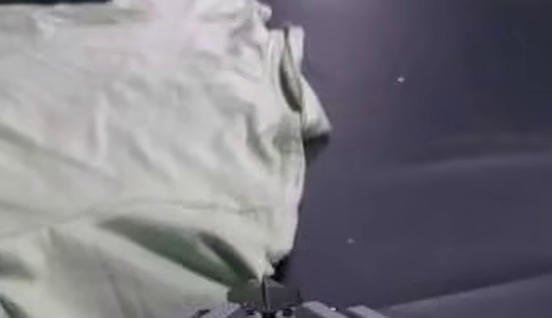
camera depth of point (551, 208):
14.3in
distance camera to point (71, 10):
25.0in
which farther point (316, 71) vs point (336, 27):
Point (336, 27)
point (2, 178) depth:
14.5in
